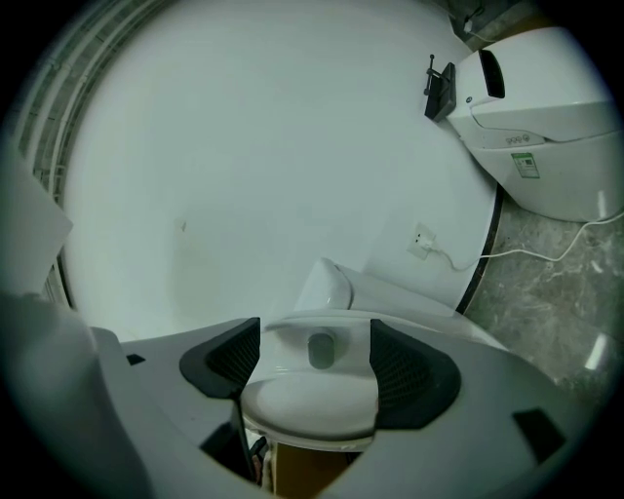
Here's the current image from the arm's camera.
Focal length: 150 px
depth at the point at (220, 271): 32.5 cm
the point at (306, 335) ↔ the point at (347, 118) distance: 42.8 cm
sensor-to-point at (361, 245) distance: 33.9 cm
the point at (215, 153) camera distance: 27.1 cm
Euclidean distance the point at (361, 245) to the point at (215, 153): 40.6 cm
sensor-to-point at (347, 118) distance: 27.9 cm
